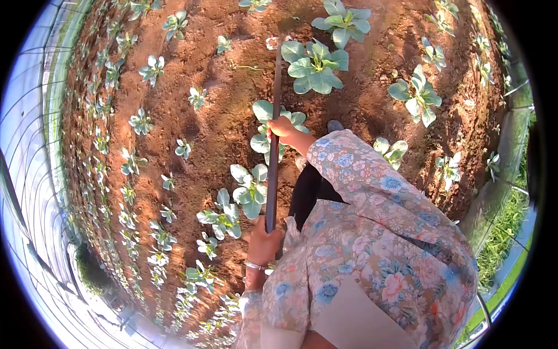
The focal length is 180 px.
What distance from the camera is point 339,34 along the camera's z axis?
756 millimetres

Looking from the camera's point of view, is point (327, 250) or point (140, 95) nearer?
point (327, 250)

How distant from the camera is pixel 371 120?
1032 mm

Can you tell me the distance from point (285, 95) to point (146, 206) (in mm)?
1878

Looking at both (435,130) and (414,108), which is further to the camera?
(435,130)

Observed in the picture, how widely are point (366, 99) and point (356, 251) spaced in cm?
112.8

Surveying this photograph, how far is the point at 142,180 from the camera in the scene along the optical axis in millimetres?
1564

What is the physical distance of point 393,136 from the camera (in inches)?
38.60

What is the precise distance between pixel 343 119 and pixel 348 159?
0.919 meters

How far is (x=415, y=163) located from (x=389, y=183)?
1.210 metres

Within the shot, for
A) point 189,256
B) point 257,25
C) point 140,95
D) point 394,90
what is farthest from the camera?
point 189,256

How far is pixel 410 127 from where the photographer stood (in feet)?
3.001

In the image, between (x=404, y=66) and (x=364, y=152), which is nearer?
(x=364, y=152)

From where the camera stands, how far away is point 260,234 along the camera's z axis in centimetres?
35.7

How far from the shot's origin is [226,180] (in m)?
1.404

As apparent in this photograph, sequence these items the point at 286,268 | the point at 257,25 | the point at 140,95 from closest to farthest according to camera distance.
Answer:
1. the point at 286,268
2. the point at 257,25
3. the point at 140,95

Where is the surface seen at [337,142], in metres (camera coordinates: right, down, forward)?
(0.141, -0.048, 0.348)

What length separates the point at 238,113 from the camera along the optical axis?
125.0 cm

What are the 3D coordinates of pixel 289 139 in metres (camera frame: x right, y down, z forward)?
(0.054, -0.068, 0.459)

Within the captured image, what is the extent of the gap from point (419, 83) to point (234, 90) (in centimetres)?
123.4

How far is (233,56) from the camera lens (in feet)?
3.370

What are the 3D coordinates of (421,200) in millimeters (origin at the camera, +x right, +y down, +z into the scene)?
(205, 46, 170)

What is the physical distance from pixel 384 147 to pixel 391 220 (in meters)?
0.891
